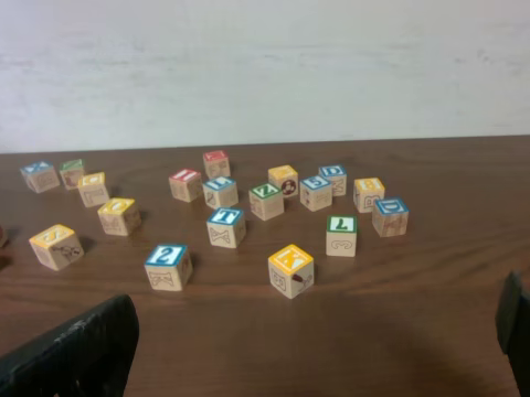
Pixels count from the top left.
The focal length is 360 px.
**Question:** Are my fingertips within 20 in of the plain-sided cube at (292, 277)?
1: No
2: Yes
**Answer:** 2: Yes

**Question:** How far away along the pointing direction is the plain yellow-faced cube at (56, 246) from the gripper fingertips?
1: 4 in
2: 9 in
3: 17 in
4: 35 in
**Answer:** 2: 9 in

**Question:** Is the plain yellow-faced cube at (56, 246) left or right of the gripper, and by how much?
1: left by 10 in
2: right by 10 in
**Answer:** 1: left by 10 in

